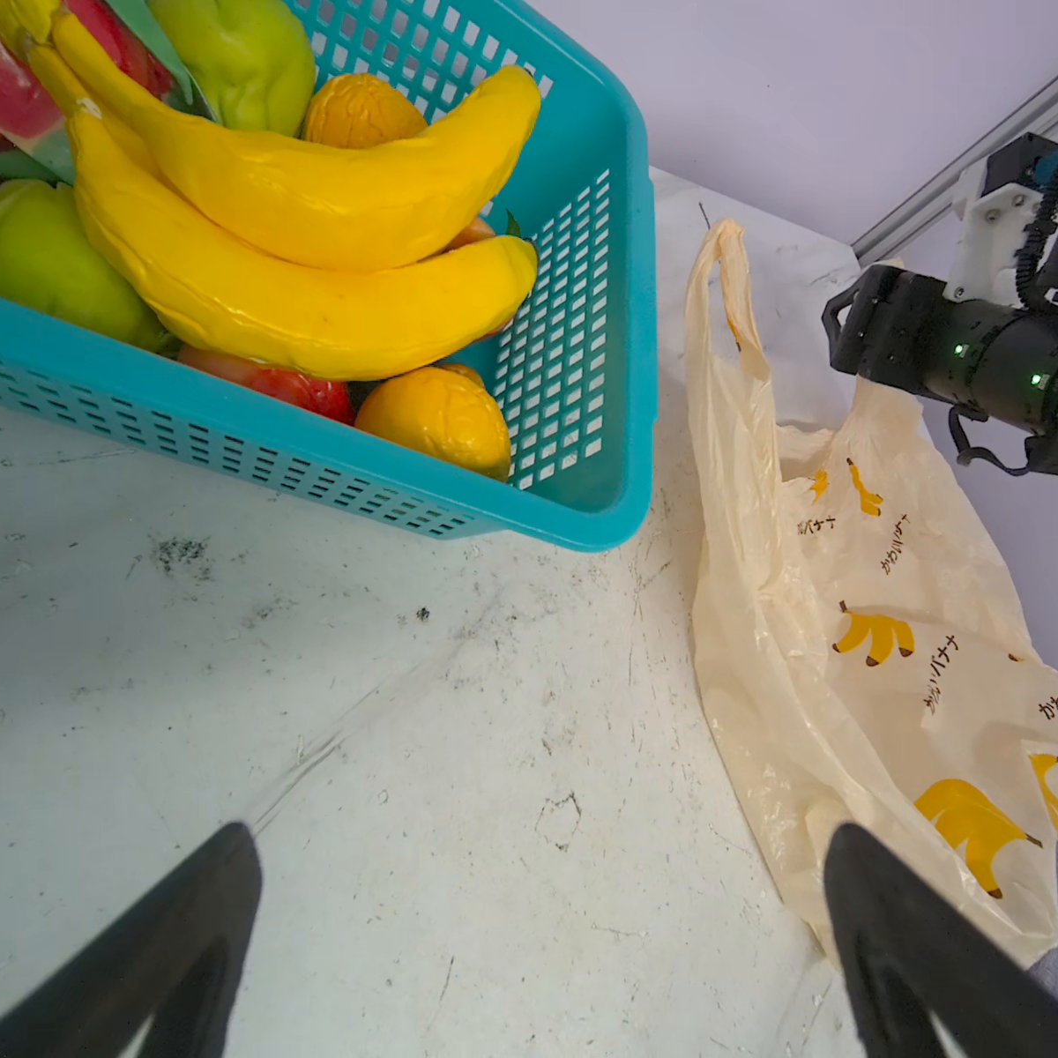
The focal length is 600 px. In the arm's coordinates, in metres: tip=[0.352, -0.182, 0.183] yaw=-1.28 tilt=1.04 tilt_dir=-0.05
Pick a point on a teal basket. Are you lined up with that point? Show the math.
Teal basket: at (567, 368)
Where the gripper would land if lowered straight down: (318, 862)
Error right in the image ~ 0.064 m
Error up in the image ~ 0.187 m
Image right, in the arm's axes = (cos(yaw), sin(yaw)) = (cos(-1.28), sin(-1.28)) = (0.287, -0.958)
Image up, in the arm's axes = (-sin(yaw), cos(yaw)) = (0.958, 0.287)
Move = error right * image right + error up * image up = 0.064 * (0.287, -0.958) + 0.187 * (0.958, 0.287) = (0.198, -0.008) m
Target = tip + move = (0.352, -0.182) + (0.198, -0.008) = (0.550, -0.190) m
Length of the move = sqrt(0.198**2 + (-0.008)**2) = 0.198 m
Lined up (within 0.02 m)? 0.198 >= 0.02, so no
